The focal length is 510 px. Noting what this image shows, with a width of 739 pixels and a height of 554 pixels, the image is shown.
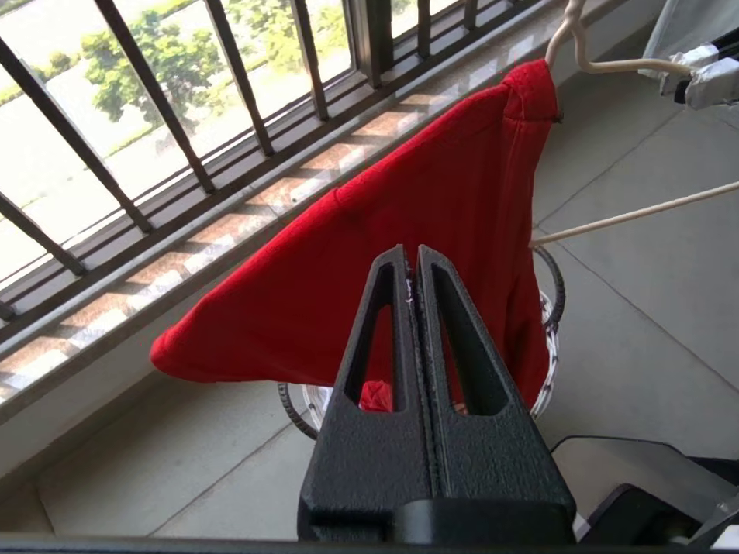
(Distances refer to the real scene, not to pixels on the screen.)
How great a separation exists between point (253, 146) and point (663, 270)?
0.927 m

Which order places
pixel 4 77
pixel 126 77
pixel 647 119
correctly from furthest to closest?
1. pixel 647 119
2. pixel 126 77
3. pixel 4 77

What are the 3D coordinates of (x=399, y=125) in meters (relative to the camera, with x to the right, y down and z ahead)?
(0.062, -0.309, 1.033)

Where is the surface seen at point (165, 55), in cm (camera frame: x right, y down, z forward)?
(-30.5, -33.2, 75.3)

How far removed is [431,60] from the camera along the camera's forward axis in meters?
1.048

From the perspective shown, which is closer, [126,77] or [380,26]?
[126,77]

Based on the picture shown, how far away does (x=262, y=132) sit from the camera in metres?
0.891

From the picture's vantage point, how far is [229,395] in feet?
3.543

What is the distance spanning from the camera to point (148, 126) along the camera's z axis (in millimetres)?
805

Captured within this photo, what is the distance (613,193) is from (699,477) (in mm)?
747

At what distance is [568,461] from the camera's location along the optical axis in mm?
734

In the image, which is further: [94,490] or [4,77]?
[94,490]

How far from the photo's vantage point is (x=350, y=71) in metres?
1.041

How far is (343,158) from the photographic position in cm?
99.8

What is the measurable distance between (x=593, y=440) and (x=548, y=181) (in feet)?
2.402

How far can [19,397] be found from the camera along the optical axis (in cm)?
82.5

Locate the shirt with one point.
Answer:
(303, 300)

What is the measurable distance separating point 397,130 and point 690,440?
32.81 inches
